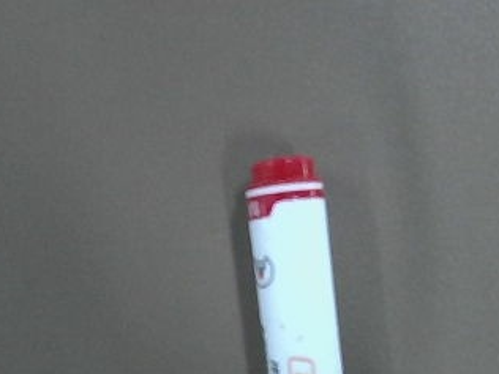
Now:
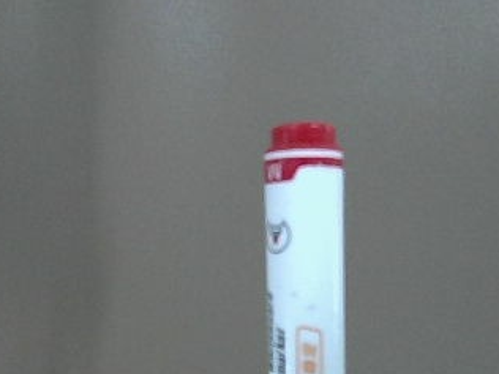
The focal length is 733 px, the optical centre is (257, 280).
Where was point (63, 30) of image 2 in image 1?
out of view
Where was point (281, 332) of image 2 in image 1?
moved
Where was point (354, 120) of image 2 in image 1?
out of view
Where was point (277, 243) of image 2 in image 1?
moved
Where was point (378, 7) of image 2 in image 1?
out of view
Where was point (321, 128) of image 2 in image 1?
moved
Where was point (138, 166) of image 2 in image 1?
out of view
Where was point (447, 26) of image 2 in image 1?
out of view
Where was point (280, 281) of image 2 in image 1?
moved
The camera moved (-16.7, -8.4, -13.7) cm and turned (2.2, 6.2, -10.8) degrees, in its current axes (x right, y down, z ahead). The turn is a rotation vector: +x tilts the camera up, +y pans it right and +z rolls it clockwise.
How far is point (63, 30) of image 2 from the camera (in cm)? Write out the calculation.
Match in image 1: out of view, so can't triangulate
Depth by eye ≈ 26.0 cm
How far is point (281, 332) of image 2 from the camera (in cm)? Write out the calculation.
Match in image 1: it moved, so can't triangulate
Depth by eye ≈ 12.6 cm
